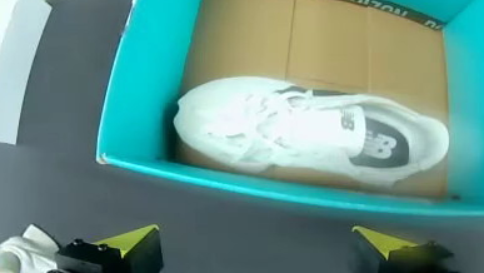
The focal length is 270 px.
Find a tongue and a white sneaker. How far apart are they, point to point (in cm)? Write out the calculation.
Tongue: pixel (338, 127), depth ≈ 22.5 cm
White sneaker: pixel (252, 123), depth ≈ 24.1 cm
Difference in the image plane ≈ 7.6 cm
Depth difference = 24.1 - 22.5 = 1.6 cm
Total distance = sqrt(difference in the image plane^2 + depth difference^2) = sqrt(7.6^2 + 1.6^2) = 7.8 cm
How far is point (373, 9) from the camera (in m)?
0.347
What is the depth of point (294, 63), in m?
0.342
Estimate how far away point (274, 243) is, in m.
0.318
